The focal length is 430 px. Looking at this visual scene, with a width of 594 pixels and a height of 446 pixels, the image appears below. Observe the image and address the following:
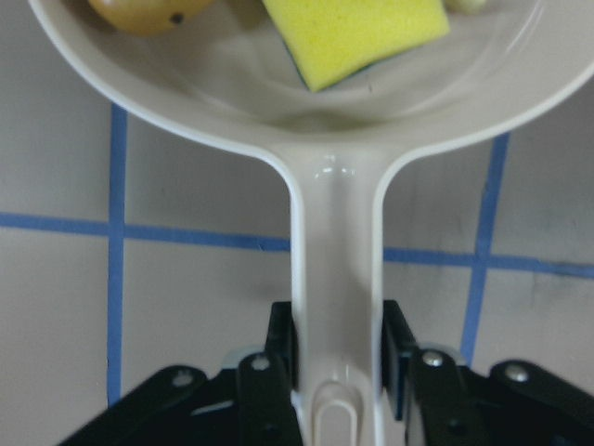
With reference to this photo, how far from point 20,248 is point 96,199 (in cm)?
6.1

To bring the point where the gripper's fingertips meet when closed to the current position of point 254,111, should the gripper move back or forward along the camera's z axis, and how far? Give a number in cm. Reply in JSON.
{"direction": "forward", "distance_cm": 3.3}

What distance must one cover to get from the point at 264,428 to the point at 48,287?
26.2cm

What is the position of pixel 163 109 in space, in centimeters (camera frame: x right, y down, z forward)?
(-5.0, -4.0, 15.5)

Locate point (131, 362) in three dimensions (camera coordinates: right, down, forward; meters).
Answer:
(-0.118, 0.096, 0.295)

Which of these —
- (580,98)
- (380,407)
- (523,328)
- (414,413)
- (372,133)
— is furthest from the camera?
(523,328)

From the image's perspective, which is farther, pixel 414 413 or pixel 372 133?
pixel 372 133

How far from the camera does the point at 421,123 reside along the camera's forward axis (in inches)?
7.03

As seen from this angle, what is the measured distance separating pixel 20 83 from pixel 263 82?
6.79 inches

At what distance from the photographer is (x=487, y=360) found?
29.7cm

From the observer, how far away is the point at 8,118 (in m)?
0.268

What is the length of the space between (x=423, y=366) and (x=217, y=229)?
0.638ft

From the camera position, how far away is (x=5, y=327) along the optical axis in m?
0.290

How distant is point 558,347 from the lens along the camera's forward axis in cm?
29.6

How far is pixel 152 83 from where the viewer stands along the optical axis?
173 millimetres

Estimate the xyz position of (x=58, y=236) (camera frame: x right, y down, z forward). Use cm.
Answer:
(-15.9, 0.9, 28.1)

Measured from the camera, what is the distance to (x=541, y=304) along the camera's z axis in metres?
0.291

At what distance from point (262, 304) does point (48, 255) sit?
143 mm

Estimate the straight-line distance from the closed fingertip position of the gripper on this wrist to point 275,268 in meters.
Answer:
0.130

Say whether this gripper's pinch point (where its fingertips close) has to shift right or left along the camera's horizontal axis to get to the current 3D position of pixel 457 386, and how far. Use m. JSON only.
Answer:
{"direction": "right", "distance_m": 0.023}

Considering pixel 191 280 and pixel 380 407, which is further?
pixel 191 280

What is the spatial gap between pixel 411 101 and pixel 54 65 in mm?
216

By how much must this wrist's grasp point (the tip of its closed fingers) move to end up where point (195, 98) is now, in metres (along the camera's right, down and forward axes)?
(-0.058, -0.092, 0.028)

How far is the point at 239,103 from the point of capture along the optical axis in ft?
0.630

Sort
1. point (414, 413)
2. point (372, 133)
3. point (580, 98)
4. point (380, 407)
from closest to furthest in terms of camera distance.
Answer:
point (414, 413) → point (380, 407) → point (372, 133) → point (580, 98)

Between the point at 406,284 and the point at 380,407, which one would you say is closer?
the point at 380,407

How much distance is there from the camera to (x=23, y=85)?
0.265 metres
